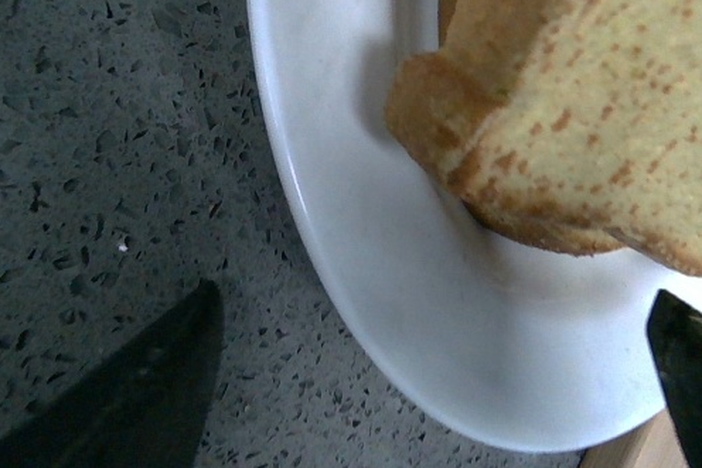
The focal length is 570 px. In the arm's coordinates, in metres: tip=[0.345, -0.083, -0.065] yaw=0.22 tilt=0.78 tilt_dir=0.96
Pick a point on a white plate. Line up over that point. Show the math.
White plate: at (517, 344)
Where the gripper would land: (437, 307)
Error right in the picture ≈ 0.023 m
Error up in the picture ≈ -0.010 m
Picture right, in the arm's axes = (cos(yaw), sin(yaw)) = (cos(0.22), sin(0.22)) = (0.976, 0.218)
Picture up, in the arm's axes = (-sin(yaw), cos(yaw)) = (-0.218, 0.976)
Move = error right · picture right + error up · picture up = 0.023 · (0.976, 0.218) + (-0.010) · (-0.218, 0.976) = (0.025, -0.005) m
New position = tip + move = (0.345, -0.083) + (0.025, -0.005) = (0.370, -0.088) m
Length of the move = √(0.025² + (-0.005)²) = 0.025 m
Lined up already (within 0.02 m)? 0.025 ≥ 0.02, so no
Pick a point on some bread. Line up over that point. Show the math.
Bread: at (627, 84)
Where the gripper would land: (437, 307)
Error right in the picture ≈ -0.001 m
Error up in the picture ≈ 0.035 m
Picture right, in the arm's axes = (cos(yaw), sin(yaw)) = (cos(0.22), sin(0.22)) = (0.976, 0.218)
Picture up, in the arm's axes = (-sin(yaw), cos(yaw)) = (-0.218, 0.976)
Move = error right · picture right + error up · picture up = -0.001 · (0.976, 0.218) + 0.035 · (-0.218, 0.976) = (-0.009, 0.034) m
New position = tip + move = (0.345, -0.083) + (-0.009, 0.034) = (0.336, -0.049) m
Length of the move = √((-0.009)² + 0.034²) = 0.035 m
Lined up already (within 0.02 m)? 0.035 ≥ 0.02, so no
